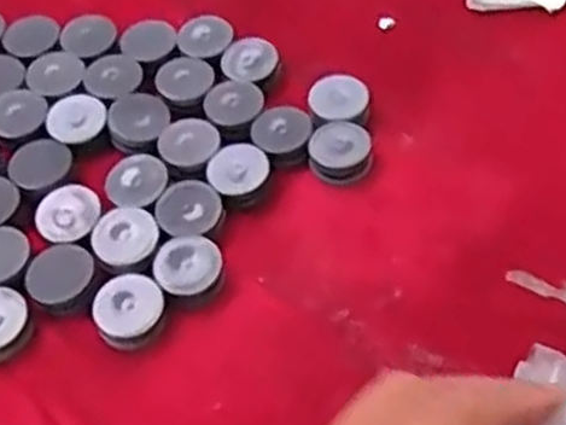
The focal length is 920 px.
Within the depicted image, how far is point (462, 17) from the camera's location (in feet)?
1.846

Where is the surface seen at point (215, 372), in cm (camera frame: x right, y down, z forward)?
(-3.1, 7.3, 43.4)

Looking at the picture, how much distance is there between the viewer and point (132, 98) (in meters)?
0.526

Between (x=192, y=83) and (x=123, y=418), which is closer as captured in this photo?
(x=123, y=418)

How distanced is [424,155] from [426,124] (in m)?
0.022

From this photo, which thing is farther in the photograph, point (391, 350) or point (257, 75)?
point (257, 75)

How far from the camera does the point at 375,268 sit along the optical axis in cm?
46.1

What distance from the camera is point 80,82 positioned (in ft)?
1.762

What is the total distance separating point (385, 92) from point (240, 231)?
124mm

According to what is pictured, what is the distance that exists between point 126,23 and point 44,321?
198 millimetres

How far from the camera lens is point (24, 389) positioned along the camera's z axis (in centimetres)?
43.9

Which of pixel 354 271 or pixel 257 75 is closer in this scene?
pixel 354 271

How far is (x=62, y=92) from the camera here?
0.533 m

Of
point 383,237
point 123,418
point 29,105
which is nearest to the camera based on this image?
point 123,418

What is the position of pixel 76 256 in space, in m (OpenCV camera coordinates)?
(-0.102, 0.021, 0.467)

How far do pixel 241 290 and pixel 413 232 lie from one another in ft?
0.303

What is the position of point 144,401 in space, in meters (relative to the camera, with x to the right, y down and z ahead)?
(-0.063, 0.085, 0.431)

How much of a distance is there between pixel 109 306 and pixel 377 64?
8.36 inches

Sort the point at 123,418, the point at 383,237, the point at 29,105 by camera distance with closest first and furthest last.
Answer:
the point at 123,418
the point at 383,237
the point at 29,105

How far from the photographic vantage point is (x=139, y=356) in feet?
1.461

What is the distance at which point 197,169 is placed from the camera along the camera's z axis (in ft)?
1.625

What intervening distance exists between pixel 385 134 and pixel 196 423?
0.623ft

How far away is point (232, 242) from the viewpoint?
1.556 feet
